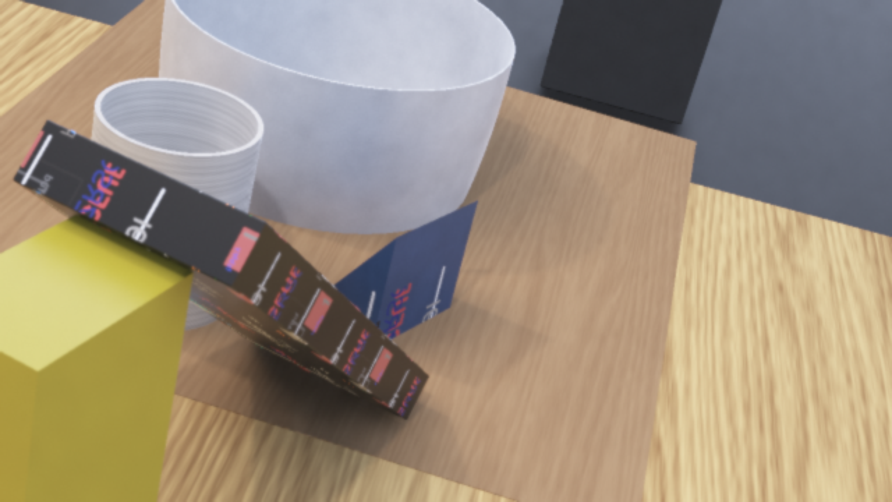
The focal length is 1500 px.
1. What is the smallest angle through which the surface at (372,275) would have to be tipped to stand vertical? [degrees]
0
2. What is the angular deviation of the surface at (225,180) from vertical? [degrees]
1
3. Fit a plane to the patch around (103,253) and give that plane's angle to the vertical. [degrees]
90
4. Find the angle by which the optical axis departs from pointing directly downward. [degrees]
61
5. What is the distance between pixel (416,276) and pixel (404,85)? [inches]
11
